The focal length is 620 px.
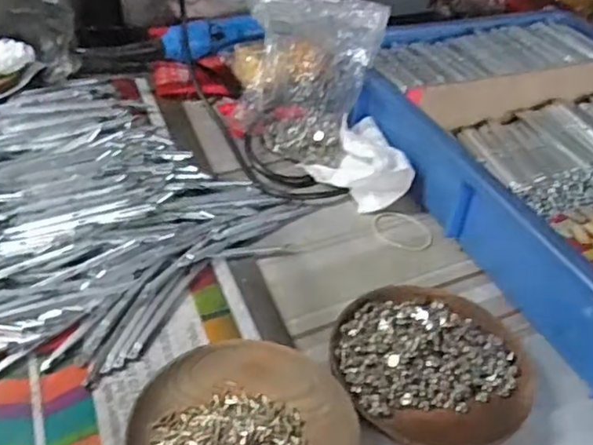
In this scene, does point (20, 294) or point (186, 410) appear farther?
point (20, 294)

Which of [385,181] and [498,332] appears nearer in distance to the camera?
[498,332]

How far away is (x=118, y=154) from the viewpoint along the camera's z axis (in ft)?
1.46

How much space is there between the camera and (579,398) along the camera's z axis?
0.37 meters

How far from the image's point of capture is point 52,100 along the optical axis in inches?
21.16

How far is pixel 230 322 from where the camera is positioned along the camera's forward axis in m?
0.39

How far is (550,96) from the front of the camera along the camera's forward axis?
1.849 ft

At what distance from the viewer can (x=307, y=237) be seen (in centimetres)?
46.4

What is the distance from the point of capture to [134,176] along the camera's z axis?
44.8cm

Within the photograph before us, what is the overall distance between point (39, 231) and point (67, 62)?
263mm

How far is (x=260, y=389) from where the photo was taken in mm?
346

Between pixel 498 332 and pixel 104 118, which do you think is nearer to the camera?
pixel 498 332

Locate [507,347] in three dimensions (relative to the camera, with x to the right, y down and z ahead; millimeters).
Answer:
(131, 77, 384)

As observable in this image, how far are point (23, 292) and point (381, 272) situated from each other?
0.24m

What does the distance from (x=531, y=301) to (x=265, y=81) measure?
0.27 metres

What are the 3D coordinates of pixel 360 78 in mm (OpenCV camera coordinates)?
(52, -117, 498)

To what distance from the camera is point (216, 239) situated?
1.440 feet

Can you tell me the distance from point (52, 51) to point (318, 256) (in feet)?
1.13

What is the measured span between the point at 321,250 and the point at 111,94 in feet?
0.85

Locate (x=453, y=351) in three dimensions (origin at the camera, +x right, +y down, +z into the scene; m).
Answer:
(0.093, 0.076, 0.367)

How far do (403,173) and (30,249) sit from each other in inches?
10.83

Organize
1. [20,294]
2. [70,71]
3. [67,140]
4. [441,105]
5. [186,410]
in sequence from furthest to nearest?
[70,71] > [441,105] > [67,140] > [20,294] > [186,410]

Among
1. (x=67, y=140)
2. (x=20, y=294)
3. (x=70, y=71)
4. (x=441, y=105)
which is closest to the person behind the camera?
(x=20, y=294)
